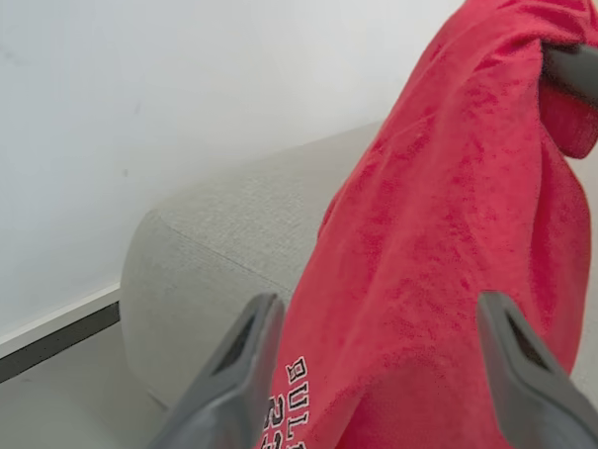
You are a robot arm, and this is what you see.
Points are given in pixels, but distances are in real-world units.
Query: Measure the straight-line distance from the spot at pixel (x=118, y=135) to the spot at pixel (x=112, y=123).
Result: Somewhere around 0.8 in.
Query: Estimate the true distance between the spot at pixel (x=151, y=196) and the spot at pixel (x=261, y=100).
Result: My estimate is 10.8 in.
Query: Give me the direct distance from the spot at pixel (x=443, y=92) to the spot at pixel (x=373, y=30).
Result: The distance is about 41.3 in.
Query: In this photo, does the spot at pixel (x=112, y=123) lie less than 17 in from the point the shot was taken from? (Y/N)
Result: N
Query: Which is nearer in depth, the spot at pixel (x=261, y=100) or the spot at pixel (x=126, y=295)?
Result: the spot at pixel (x=126, y=295)
